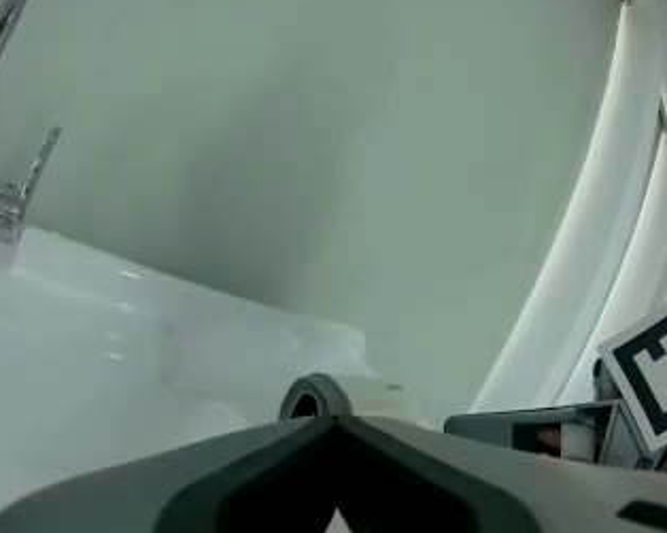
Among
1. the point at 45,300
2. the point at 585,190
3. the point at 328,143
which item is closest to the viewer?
the point at 45,300

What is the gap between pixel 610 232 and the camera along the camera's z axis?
86.9 cm

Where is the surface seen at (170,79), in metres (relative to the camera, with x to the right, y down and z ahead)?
(-0.215, -0.248, 0.363)

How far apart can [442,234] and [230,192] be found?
0.42 m

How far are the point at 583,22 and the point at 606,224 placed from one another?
0.62 m

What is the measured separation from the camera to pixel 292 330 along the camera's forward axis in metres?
0.42

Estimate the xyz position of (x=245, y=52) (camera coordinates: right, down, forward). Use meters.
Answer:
(-0.123, -0.301, 0.391)

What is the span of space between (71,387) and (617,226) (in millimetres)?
1369

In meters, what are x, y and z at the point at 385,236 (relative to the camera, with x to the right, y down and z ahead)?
(0.096, -0.055, 0.587)

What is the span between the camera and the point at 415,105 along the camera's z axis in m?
0.53

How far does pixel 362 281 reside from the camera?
23.53 inches

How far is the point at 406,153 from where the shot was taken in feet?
1.81

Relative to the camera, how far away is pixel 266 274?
51.2cm

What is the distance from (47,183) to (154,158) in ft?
0.49

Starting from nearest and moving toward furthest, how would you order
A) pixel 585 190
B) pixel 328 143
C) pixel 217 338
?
pixel 217 338 → pixel 328 143 → pixel 585 190

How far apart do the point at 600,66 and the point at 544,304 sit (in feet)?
2.47

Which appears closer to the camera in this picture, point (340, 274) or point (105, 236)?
point (105, 236)

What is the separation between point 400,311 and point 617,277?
949 millimetres

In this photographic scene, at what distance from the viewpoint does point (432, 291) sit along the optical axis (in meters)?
0.68

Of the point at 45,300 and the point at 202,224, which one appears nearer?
the point at 45,300

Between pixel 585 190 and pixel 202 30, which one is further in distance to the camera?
pixel 585 190

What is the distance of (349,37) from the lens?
44.4 cm

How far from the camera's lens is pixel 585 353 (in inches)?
37.62
